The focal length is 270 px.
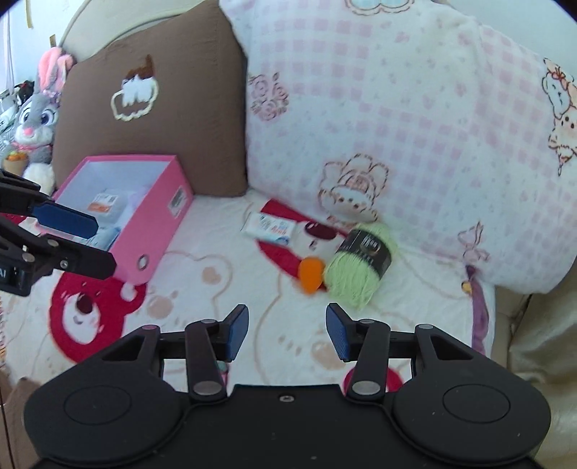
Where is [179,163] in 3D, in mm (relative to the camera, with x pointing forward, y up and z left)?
(436, 155, 189)

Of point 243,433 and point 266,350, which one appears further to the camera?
point 266,350

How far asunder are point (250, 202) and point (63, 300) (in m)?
0.426

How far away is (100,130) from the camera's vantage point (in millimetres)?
440

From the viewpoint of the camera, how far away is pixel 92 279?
410mm

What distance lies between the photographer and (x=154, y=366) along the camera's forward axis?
67 millimetres

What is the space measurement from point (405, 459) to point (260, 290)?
0.362 m

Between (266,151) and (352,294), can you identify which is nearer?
(352,294)

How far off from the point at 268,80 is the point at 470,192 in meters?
0.320

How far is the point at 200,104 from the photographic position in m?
0.367

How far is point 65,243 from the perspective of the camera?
4.29 inches

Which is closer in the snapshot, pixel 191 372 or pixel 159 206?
pixel 191 372

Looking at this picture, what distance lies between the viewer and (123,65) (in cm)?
36.8

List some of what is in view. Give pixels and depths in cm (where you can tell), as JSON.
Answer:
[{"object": "small orange plush ball", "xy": [311, 276], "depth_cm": 37.5}, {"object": "black paper band", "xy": [370, 250]}, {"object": "bear-print blanket", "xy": [216, 289], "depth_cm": 39.6}]

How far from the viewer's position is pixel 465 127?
0.252m

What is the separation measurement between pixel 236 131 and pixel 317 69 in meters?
0.189

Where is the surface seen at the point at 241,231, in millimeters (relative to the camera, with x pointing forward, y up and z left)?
(454, 32, 76)

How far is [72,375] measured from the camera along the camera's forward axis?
0.049 metres
